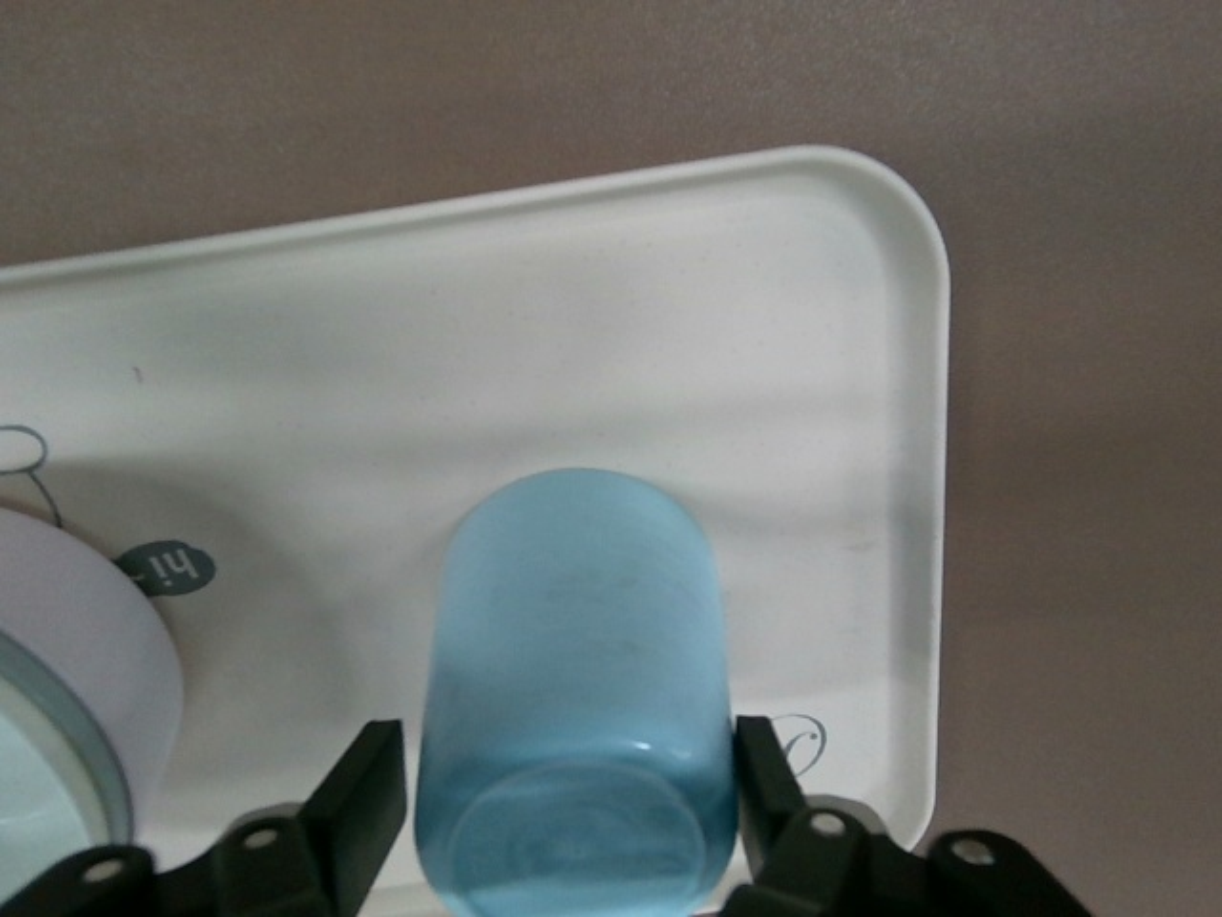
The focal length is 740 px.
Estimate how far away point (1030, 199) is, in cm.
17.0
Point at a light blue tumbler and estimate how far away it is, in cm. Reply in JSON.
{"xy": [575, 793], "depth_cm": 12.3}
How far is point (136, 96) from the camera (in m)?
0.152
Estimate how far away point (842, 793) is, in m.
0.232
